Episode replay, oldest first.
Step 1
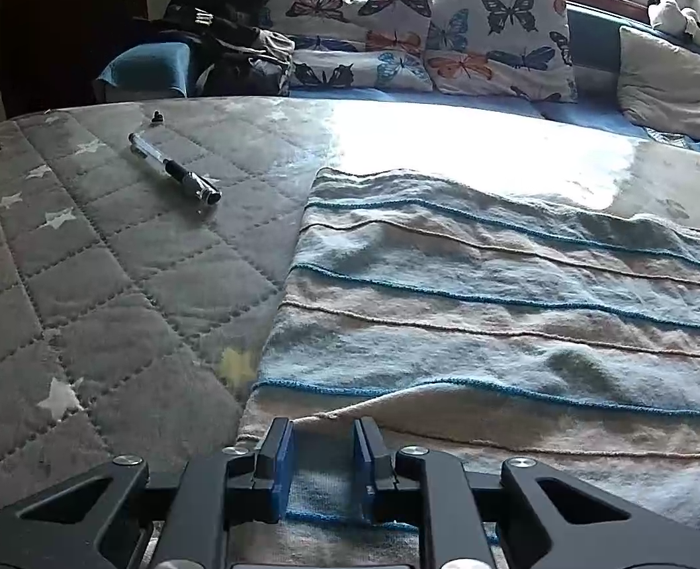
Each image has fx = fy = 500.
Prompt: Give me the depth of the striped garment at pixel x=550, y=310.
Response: 225mm

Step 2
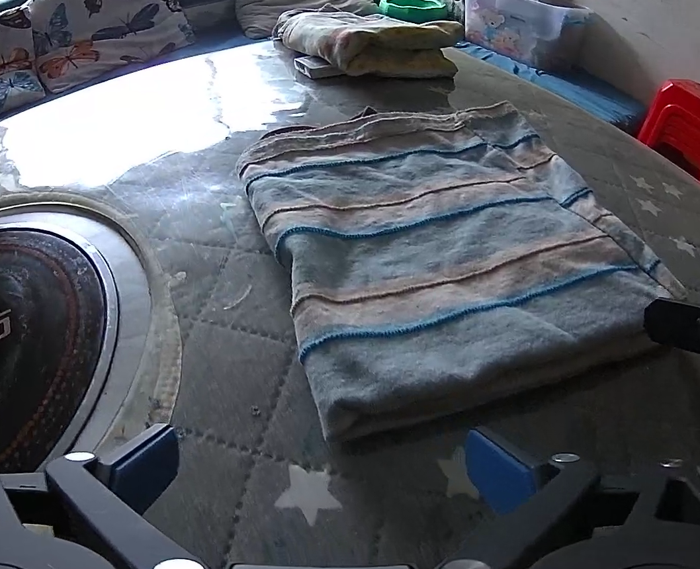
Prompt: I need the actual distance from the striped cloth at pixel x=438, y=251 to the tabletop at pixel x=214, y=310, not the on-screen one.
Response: 112mm

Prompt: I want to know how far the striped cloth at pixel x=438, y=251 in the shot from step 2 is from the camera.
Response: 235mm

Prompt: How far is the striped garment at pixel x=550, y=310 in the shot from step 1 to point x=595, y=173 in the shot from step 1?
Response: 201mm

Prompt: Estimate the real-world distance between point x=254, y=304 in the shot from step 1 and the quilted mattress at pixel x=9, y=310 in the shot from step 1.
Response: 130mm

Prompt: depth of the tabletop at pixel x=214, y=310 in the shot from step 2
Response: 230mm

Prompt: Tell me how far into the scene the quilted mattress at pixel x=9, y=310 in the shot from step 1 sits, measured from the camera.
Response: 205mm

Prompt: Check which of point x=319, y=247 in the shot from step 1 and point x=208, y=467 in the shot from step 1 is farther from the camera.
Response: point x=319, y=247 in the shot from step 1

